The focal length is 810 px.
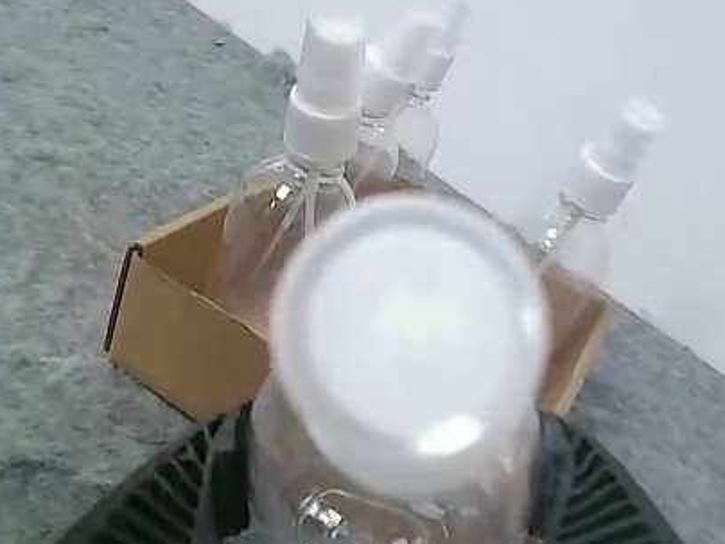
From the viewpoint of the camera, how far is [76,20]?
1.678ft

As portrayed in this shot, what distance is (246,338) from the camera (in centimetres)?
25.4

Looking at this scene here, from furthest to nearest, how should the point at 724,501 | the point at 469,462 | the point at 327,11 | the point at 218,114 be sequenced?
the point at 327,11, the point at 218,114, the point at 724,501, the point at 469,462

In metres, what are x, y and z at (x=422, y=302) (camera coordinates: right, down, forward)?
(0.008, 0.004, 0.112)

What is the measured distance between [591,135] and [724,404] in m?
0.162

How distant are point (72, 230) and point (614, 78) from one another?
0.293 m

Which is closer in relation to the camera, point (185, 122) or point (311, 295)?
point (311, 295)

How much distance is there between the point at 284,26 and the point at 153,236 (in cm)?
33.7

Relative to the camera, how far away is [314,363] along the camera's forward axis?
0.352ft

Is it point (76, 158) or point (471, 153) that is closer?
point (76, 158)

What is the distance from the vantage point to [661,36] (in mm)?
423

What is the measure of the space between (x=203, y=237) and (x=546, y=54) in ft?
0.845

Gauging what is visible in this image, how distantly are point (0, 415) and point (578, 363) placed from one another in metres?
0.204

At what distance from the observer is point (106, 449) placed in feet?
0.849

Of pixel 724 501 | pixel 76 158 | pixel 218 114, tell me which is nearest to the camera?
pixel 724 501

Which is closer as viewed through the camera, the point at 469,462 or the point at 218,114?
the point at 469,462

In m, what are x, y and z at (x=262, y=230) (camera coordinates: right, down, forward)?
(-0.031, -0.013, 0.254)

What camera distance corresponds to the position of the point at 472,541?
4.90 inches

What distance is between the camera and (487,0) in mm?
475

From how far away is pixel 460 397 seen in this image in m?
0.107

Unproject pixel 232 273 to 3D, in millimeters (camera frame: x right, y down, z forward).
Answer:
(-43, 1, 265)

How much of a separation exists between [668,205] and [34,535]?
35.4cm

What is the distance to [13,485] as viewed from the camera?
237 millimetres
